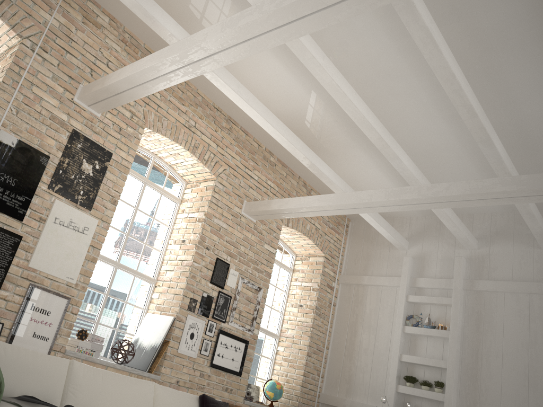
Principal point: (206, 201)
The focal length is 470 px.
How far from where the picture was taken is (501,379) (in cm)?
688

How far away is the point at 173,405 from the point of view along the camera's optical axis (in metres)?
4.44

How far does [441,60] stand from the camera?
4.30m

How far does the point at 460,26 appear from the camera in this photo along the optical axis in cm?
473

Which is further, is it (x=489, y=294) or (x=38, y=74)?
(x=489, y=294)

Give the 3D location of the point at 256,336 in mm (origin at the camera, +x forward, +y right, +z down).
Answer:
(7430, 787, 2134)

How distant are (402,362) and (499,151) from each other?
4168mm

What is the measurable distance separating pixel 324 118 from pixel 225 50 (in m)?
3.16

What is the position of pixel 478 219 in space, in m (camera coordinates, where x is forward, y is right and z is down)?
(8.09, 4.66, 0.32)

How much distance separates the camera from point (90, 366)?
3.99 meters

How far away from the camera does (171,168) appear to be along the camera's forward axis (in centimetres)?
732

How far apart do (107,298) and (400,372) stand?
5.00m

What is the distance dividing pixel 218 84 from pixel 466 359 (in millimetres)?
5707

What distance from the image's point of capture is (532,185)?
473cm

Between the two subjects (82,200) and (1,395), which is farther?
(82,200)

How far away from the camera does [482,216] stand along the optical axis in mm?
8074

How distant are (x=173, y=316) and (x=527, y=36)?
5.10 metres

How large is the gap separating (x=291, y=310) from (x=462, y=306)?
287 cm

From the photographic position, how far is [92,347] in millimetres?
5717

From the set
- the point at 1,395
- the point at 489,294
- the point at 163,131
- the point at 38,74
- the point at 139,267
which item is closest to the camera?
the point at 1,395

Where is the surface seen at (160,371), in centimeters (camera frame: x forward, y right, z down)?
(608, -59, 219)

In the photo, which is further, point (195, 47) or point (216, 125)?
point (216, 125)

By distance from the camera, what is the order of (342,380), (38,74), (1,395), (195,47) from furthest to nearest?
(342,380)
(38,74)
(195,47)
(1,395)
